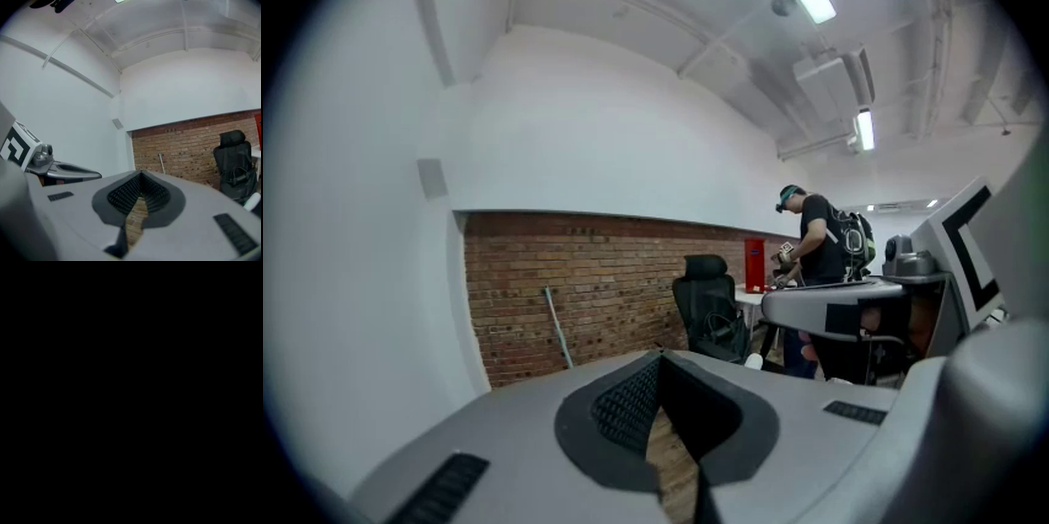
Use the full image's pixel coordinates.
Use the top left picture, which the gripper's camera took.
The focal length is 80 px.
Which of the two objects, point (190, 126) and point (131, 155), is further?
point (131, 155)

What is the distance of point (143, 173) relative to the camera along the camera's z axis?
10.0 centimetres

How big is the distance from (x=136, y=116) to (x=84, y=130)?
0.86 meters

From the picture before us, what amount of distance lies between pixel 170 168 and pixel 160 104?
3.662 feet

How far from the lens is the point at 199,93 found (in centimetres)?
86.4

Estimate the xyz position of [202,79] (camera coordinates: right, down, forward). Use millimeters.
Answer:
(1199, -897, 831)

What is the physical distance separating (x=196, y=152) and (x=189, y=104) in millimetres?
777

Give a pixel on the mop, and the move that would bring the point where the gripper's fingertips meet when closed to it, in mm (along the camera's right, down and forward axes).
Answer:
(161, 162), offset (494, 483, 1053)

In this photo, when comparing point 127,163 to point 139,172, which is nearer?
point 139,172

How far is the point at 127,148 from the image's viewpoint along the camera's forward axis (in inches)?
55.13

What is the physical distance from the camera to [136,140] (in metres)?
1.50

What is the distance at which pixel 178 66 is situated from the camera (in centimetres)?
106.5

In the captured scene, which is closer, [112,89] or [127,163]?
[127,163]

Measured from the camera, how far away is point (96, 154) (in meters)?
1.04

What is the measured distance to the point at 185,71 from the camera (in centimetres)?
99.7

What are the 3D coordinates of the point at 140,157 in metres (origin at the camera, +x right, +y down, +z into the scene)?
(0.172, 0.524, 1.417)

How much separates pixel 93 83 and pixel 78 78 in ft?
0.82

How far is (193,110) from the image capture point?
903mm
